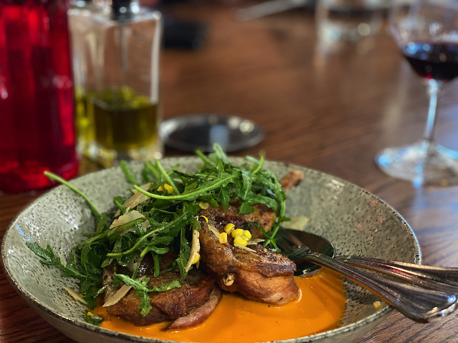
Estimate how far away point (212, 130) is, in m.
0.410
